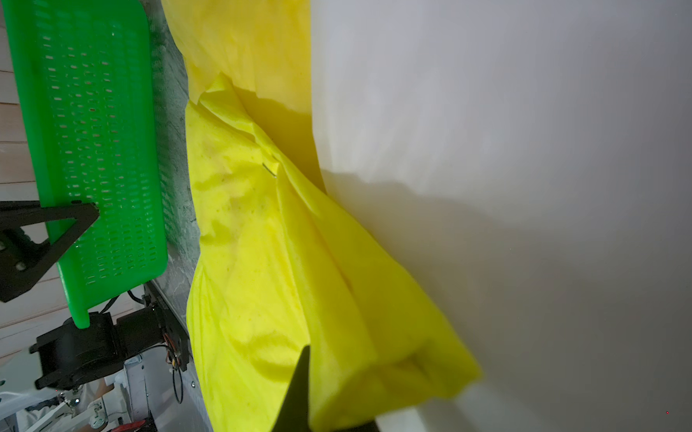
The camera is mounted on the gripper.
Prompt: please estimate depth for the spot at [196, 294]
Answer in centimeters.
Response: 23 centimeters

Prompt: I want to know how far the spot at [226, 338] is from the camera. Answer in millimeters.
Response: 176 millimeters

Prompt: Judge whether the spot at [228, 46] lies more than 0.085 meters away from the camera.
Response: Yes

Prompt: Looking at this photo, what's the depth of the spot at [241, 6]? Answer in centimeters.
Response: 12 centimeters

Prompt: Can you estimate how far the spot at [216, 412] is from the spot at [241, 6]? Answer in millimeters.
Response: 259 millimeters

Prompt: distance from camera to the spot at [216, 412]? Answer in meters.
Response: 0.21 meters

